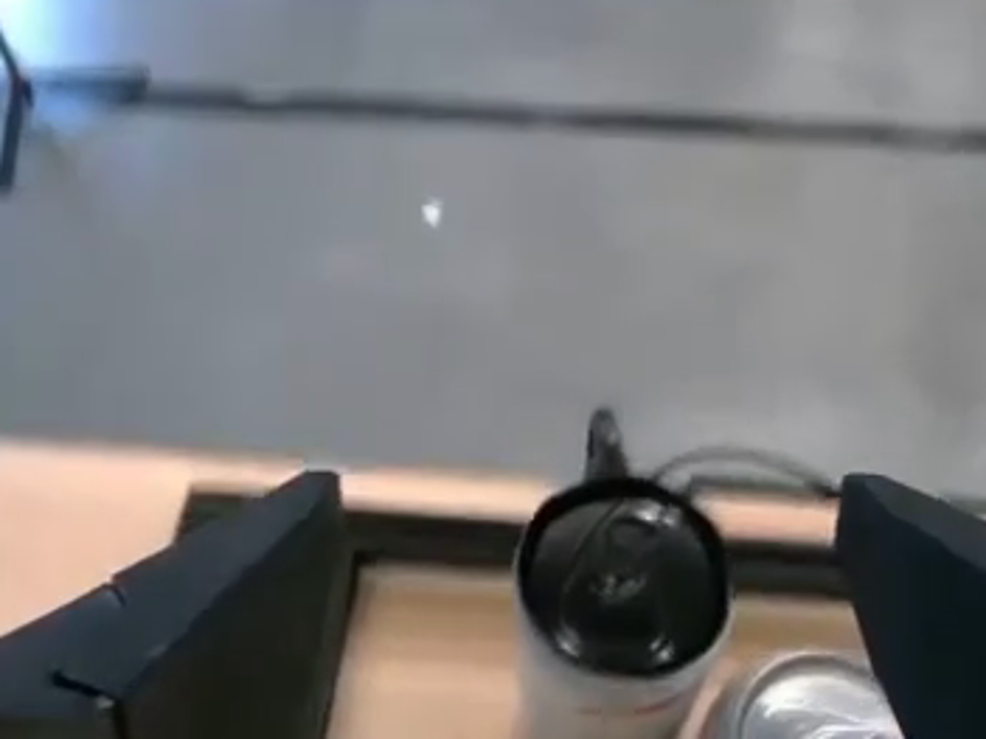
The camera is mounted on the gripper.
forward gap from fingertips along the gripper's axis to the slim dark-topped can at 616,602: 9 cm
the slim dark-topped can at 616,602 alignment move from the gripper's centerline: 1 cm to the right, 7 cm down
